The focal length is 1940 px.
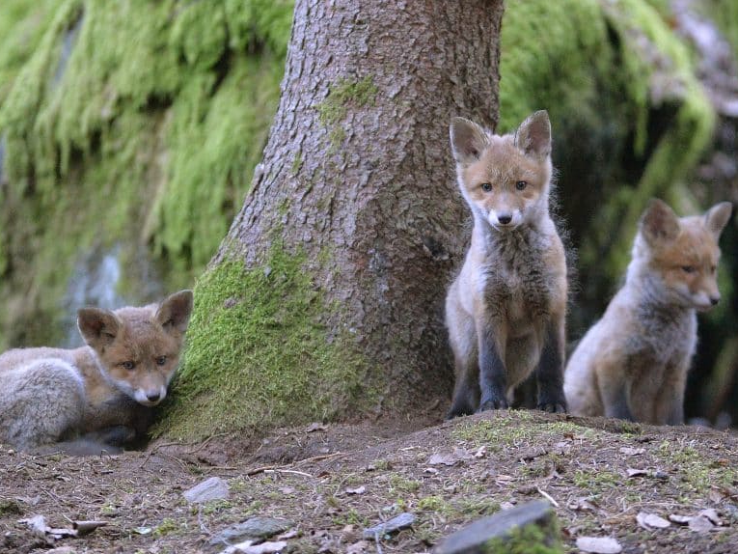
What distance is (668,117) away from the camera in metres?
18.5

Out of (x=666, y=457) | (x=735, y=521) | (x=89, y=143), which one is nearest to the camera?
(x=735, y=521)

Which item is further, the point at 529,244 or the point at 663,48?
the point at 663,48

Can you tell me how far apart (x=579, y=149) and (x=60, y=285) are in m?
4.69

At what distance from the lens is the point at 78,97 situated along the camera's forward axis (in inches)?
671

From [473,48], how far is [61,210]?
19.1 feet

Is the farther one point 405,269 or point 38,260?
point 38,260

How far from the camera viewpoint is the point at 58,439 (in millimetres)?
12609

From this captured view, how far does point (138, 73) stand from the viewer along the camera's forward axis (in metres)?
16.6

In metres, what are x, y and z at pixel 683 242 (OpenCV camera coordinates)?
(2.34, -0.25, 14.50)

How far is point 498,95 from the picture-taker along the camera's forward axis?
13.2 m

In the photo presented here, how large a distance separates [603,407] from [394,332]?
3.15 meters

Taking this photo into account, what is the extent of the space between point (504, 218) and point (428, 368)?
56.8 inches

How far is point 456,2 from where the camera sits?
1240cm

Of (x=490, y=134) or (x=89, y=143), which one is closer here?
(x=490, y=134)

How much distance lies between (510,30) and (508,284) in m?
4.88

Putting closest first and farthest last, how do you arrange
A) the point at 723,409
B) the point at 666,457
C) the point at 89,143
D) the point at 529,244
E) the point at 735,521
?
the point at 735,521, the point at 666,457, the point at 529,244, the point at 89,143, the point at 723,409

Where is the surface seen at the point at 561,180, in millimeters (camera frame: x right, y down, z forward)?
(1673, -841, 16881)

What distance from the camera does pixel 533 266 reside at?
39.2ft

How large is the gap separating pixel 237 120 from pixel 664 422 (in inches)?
164

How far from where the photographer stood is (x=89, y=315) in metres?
13.2

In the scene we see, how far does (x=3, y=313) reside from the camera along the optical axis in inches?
684

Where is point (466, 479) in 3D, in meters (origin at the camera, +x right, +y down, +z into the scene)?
(0.45, 0.94, 9.00)
